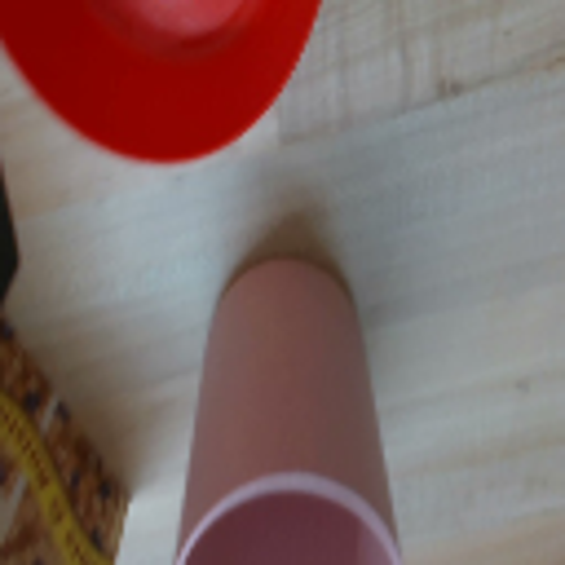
The bowl at (165, 68) or the surface at (483, 249): which one is farther away from the camera?
Answer: the surface at (483, 249)
Which is farther from the spot the photo was taken from, the surface at (205, 77) or the surface at (505, 448)?
Answer: the surface at (505, 448)
I'm checking: the surface at (297, 108) further than 37 centimeters from the camera? (Y/N)
Answer: N
